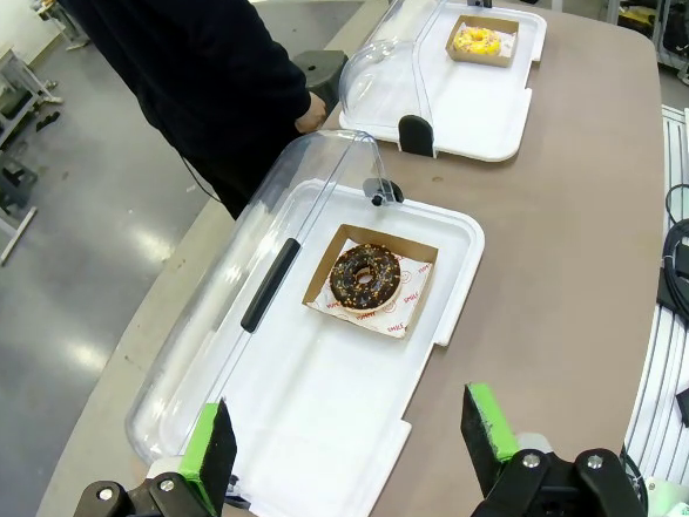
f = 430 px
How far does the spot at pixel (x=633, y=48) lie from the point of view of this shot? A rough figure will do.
Its depth is about 0.67 m.
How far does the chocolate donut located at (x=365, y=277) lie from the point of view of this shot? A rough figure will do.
Its depth is about 0.54 m.
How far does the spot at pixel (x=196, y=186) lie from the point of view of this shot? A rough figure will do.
Its depth is about 2.11 m.
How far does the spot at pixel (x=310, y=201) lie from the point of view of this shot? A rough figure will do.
Its depth is about 0.42 m.
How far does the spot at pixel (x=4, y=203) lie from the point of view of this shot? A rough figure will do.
Its depth is about 2.58 m.
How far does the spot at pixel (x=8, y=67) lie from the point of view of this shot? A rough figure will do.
Its depth is about 3.11 m.
